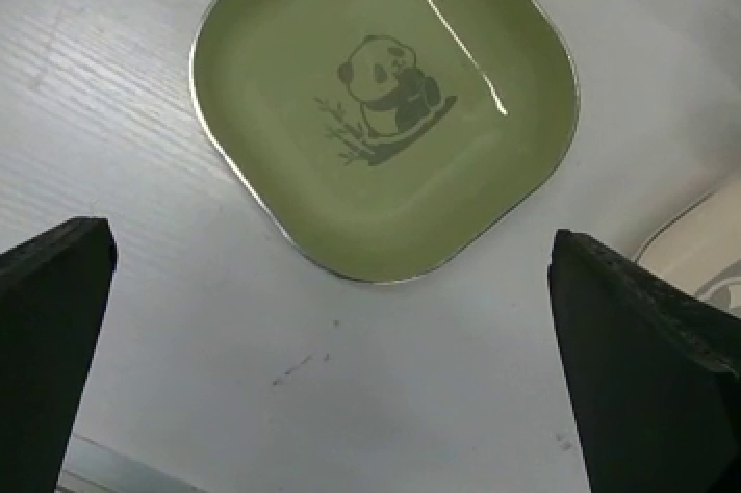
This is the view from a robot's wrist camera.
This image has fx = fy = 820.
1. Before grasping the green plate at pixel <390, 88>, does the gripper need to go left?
No
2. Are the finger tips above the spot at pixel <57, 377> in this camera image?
Yes.
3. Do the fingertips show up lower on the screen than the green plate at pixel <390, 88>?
Yes.
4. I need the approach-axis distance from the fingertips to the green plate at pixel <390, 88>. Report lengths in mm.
Still 172 mm.
